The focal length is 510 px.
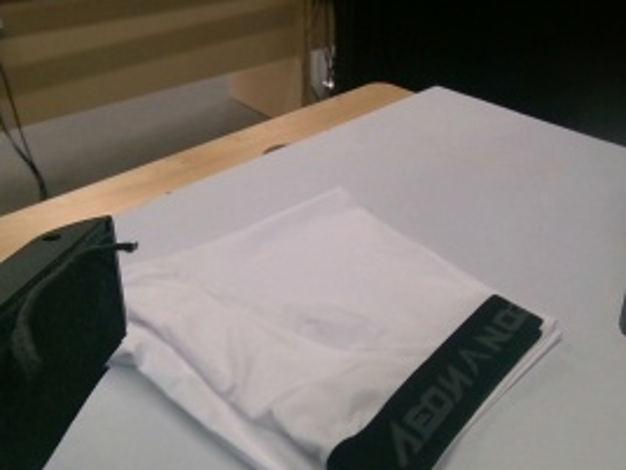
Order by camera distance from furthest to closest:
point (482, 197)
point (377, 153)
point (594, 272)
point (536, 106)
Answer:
point (536, 106) → point (377, 153) → point (482, 197) → point (594, 272)

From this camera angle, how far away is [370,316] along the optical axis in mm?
330

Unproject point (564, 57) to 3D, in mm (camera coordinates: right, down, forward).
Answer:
(463, -327, 917)

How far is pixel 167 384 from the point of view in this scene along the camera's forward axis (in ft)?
0.96

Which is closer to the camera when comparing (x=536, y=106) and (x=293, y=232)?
(x=293, y=232)

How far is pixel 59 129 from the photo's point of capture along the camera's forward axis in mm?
2205

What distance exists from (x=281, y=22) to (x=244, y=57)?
206 mm

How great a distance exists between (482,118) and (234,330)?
41.8cm

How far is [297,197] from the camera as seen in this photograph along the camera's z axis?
462 mm

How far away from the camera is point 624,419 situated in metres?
0.28

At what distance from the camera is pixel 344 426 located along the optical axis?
0.26m

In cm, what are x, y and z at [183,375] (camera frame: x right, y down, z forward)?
(-7.6, 8.2, 29.8)

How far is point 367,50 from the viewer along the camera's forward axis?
1.52 meters

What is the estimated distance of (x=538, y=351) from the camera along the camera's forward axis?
312mm

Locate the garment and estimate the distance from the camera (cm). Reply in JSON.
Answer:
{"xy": [314, 319], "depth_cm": 33.0}

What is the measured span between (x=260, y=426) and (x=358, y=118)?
1.514ft

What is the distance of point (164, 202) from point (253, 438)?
9.95 inches

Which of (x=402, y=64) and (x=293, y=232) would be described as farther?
(x=402, y=64)
